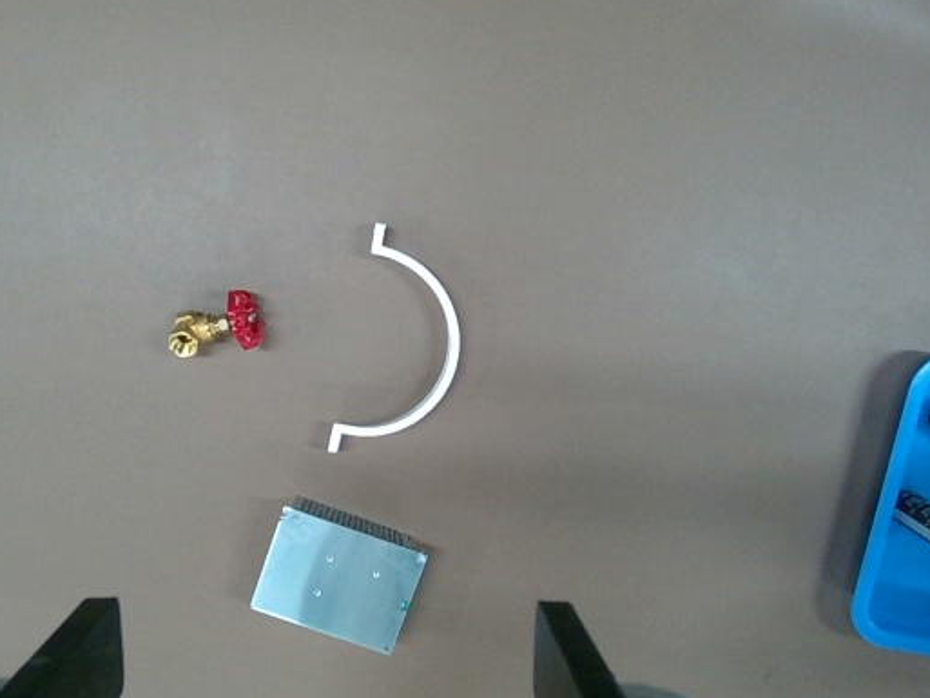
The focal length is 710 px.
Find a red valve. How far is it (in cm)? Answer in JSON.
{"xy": [247, 329], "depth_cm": 57.3}
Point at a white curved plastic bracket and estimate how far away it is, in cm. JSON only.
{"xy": [379, 249], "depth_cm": 58.7}
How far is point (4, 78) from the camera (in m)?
0.592
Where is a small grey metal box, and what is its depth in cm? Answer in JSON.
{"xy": [339, 573], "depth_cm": 60.4}
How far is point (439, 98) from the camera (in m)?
0.588
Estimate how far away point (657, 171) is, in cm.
59.2
